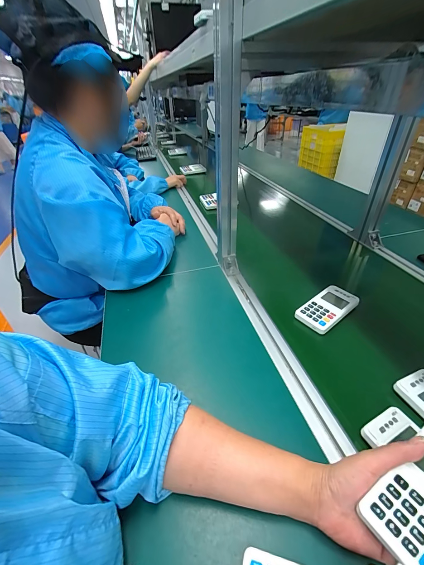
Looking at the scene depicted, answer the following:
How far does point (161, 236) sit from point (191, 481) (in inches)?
22.18

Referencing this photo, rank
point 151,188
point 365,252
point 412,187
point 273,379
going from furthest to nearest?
point 412,187, point 151,188, point 365,252, point 273,379

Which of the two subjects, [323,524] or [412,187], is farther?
[412,187]

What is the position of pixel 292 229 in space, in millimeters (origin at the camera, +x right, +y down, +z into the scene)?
(346, -229, 1119)

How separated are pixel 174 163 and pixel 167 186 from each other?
3.526 feet

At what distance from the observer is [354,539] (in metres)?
0.258

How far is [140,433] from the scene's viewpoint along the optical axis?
28.5 cm

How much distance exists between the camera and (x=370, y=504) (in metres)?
0.252

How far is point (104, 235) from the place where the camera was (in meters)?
0.563

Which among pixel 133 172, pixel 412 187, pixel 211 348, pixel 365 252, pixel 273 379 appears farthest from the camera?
pixel 412 187

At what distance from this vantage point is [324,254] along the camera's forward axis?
0.959 meters

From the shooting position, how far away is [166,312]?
576 millimetres

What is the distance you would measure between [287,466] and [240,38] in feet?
2.073

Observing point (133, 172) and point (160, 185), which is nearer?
point (160, 185)

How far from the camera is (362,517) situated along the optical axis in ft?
0.825

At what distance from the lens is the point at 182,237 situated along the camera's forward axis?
885 millimetres

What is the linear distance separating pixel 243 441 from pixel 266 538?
95 mm

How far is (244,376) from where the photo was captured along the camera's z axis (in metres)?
0.446

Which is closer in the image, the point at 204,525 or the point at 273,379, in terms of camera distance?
the point at 204,525

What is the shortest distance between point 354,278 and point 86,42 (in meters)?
0.893

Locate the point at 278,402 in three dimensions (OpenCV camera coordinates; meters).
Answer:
(0.105, 0.189, 0.410)

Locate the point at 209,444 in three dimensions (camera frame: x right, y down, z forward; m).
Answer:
(-0.003, 0.188, 0.302)

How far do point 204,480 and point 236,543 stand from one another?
2.78 inches
